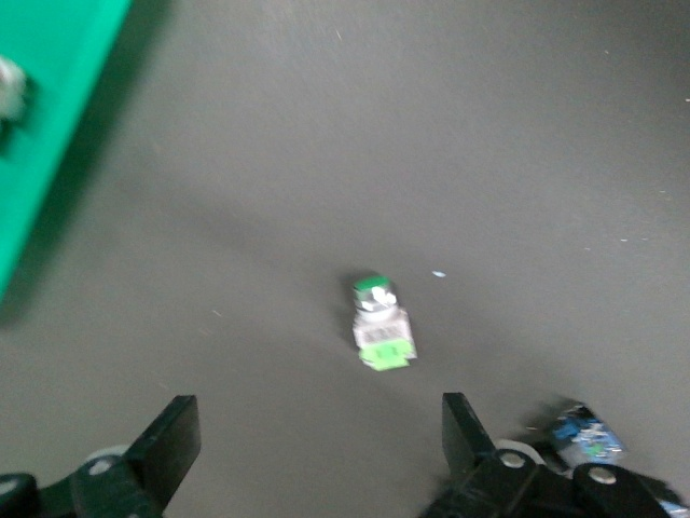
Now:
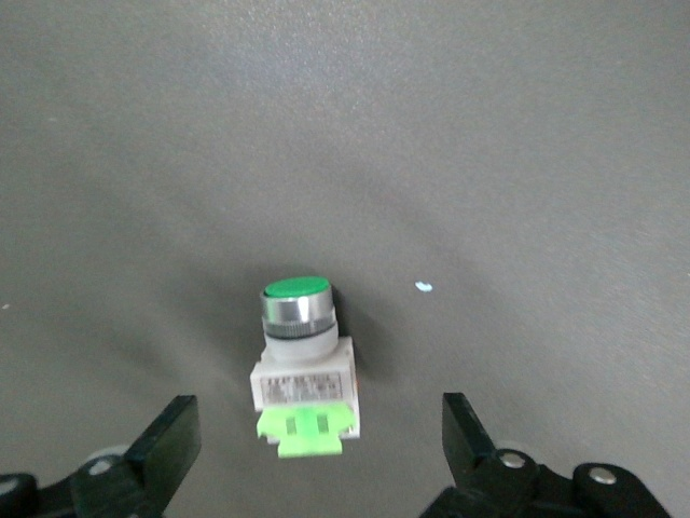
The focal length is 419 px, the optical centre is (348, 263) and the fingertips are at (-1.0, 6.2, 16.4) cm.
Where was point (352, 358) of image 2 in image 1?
[407, 317]
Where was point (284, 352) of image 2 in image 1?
[370, 317]
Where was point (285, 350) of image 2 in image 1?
[370, 316]
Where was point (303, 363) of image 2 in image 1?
[381, 322]
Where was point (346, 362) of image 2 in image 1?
[404, 319]
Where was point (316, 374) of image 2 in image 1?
[389, 327]
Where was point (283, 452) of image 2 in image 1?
[376, 368]
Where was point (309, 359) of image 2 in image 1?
[384, 320]
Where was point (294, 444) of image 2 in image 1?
[382, 363]
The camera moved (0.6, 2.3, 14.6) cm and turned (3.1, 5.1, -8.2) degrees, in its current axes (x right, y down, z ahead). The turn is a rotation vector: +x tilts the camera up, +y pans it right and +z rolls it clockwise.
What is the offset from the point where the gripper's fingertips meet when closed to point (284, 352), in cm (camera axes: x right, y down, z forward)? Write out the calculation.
Same point in image 1: (370, 317)
Lens distortion: small
With the camera's turn undone = (370, 317) rotated by (-3.1, -5.1, 8.2) degrees = (323, 340)
Disparity in x = 323 - 284 = 39 px
Pixels from centre = 323 - 348 = -25 px
Depth = (focal length * move right - pixels from centre * move ahead) / disparity = (419 * 0.6 - (-25) * 14.6) / 39 = (251.4 - (-365)) / 39 = 616.4 / 39 = 15.8 cm
Right of the camera = (x - centre x) * depth / focal length = (284 - 348) * 15.8 / 419 = -2.4 cm
Down from the camera = (y - centre y) * depth / focal length = (352 - 263) * 15.8 / 419 = 3.4 cm
Offset = (right, down, depth) - fingertips = (-2.4, 3.4, 15.8) - (-1.0, 6.2, 16.4) = (-1.4, -2.8, -0.6) cm
Between the fingers? no
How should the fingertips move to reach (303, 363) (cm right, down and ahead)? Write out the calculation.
Same point in image 1: (381, 322)
Lens distortion: small
With the camera's turn undone = (381, 322) rotated by (-3.1, -5.1, 8.2) degrees = (333, 347)
Disparity in x = 333 - 303 = 30 px
Pixels from centre = 333 - 348 = -15 px
Depth = (focal length * move right - pixels from centre * move ahead) / disparity = (419 * 0.6 - (-15) * 14.6) / 30 = (251.4 - (-219)) / 30 = 470.4 / 30 = 15.7 cm
Right of the camera = (x - centre x) * depth / focal length = (303 - 348) * 15.7 / 419 = -1.7 cm
Down from the camera = (y - centre y) * depth / focal length = (363 - 263) * 15.7 / 419 = 3.7 cm
Offset = (right, down, depth) - fingertips = (-1.7, 3.7, 15.7) - (-1.0, 6.2, 16.4) = (-0.7, -2.5, -0.7) cm
Between the fingers? no
